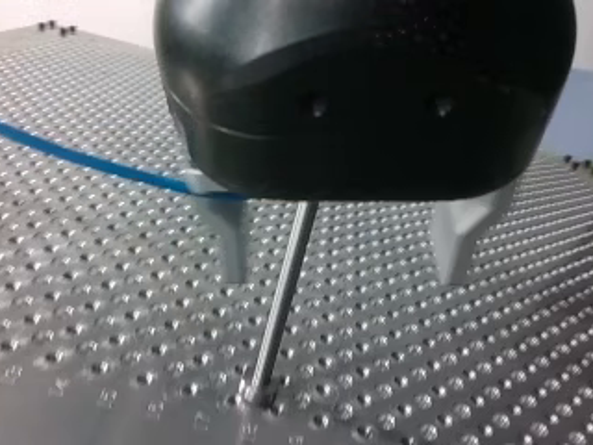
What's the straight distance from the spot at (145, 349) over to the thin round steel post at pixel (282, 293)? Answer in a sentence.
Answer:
The spot at (145, 349) and the thin round steel post at pixel (282, 293) are 8 cm apart.
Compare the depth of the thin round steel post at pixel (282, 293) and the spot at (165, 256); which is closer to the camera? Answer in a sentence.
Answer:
For the thin round steel post at pixel (282, 293) versus the spot at (165, 256), closer to the camera is the thin round steel post at pixel (282, 293).
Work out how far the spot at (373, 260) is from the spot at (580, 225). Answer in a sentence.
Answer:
Taking depth into account, the spot at (373, 260) and the spot at (580, 225) are 29 cm apart.
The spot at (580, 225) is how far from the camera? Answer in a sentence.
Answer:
The photo places the spot at (580, 225) at a depth of 57 cm.
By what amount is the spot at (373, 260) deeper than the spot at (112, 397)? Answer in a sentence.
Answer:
The additional distance from the camera to the spot at (373, 260), beyond the spot at (112, 397), is 16 cm.
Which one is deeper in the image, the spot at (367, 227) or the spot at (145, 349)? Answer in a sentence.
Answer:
Of the spot at (145, 349) and the spot at (367, 227), the more remote from the camera is the spot at (367, 227).
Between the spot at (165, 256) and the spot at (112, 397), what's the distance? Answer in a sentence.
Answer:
Measured point to point, the spot at (165, 256) and the spot at (112, 397) are 12 cm apart.
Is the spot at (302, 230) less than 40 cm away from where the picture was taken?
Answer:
yes
